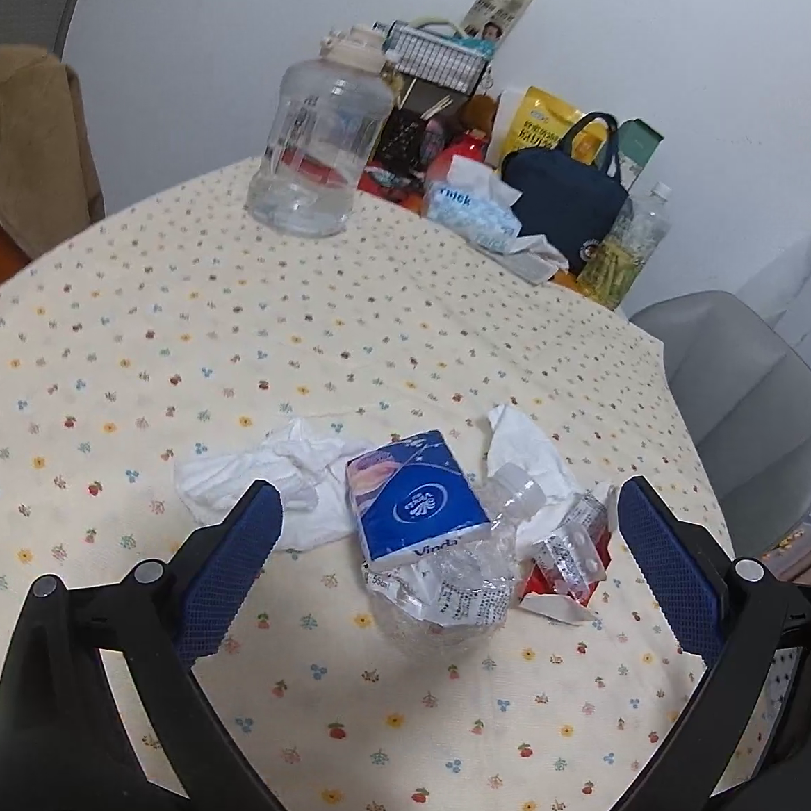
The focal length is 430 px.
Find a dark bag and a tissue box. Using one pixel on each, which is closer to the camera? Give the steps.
Dark bag: at (569, 202), depth ≈ 66.4 cm
Tissue box: at (414, 503), depth ≈ 17.9 cm
Depths: 17.9 < 66.4
Closer to the camera: tissue box
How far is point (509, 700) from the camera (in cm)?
15.7
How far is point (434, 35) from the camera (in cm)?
71.3
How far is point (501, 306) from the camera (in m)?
0.48
